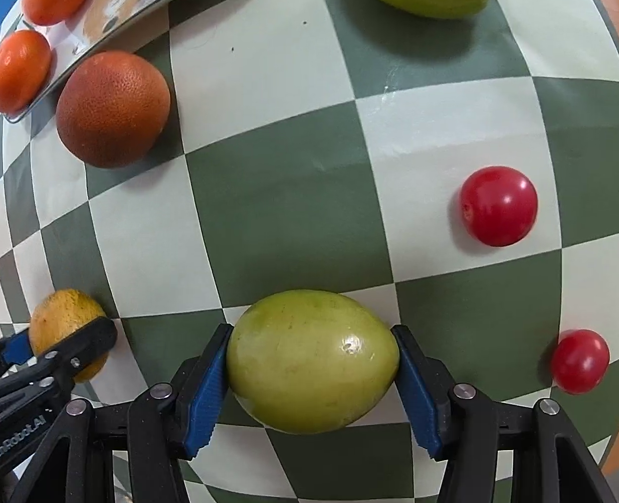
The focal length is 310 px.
**Question:** In this picture, how far from the camera is the dark orange grapefruit seen at x=111, y=107 (centimeters)? Digits only.
**Answer:** 9.0

**Question:** From the camera, how far is the pale green round fruit seen at x=312, y=358 (centimeters)? Digits only.
**Answer:** 8.7

**Question:** Straight-line distance, the dark orange grapefruit seen at x=111, y=107 to the pale green round fruit seen at x=312, y=358 (centimeters)? Digits only.
**Answer:** 11.5

